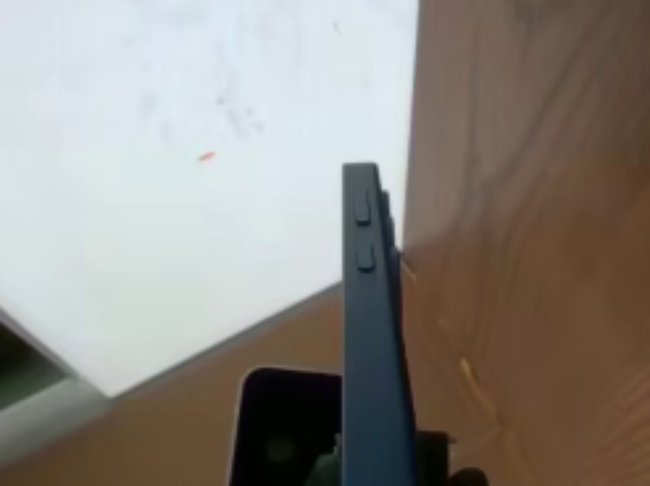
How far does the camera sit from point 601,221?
464mm

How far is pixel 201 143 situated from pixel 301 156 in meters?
0.100

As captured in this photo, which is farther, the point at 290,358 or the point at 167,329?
the point at 290,358

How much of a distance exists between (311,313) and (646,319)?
50.4 cm

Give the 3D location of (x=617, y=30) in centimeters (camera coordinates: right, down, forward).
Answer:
(12.8, -9.3, 37.1)

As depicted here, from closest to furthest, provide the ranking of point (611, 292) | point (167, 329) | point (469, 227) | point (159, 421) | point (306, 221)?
point (611, 292) → point (469, 227) → point (306, 221) → point (167, 329) → point (159, 421)

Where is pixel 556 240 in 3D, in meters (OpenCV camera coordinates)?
(0.147, -0.001, 0.534)

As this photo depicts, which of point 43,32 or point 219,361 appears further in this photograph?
point 219,361

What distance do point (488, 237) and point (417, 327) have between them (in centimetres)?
29.0

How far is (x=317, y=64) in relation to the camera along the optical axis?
578 millimetres

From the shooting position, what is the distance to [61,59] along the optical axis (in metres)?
0.474

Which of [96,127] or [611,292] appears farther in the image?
[96,127]

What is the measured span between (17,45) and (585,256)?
13.23 inches

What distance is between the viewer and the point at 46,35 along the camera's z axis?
45.4 centimetres

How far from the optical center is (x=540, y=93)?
46.4 cm

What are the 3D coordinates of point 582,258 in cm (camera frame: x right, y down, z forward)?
(15.6, 1.0, 50.7)

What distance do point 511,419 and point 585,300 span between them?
333 mm

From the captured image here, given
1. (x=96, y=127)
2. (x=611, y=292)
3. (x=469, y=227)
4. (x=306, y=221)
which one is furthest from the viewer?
(x=306, y=221)

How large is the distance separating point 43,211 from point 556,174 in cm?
33.8

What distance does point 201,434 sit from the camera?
899mm

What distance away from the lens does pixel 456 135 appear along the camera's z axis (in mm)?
618

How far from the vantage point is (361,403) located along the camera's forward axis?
10.1 cm

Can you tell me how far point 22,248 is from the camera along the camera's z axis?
0.612 m
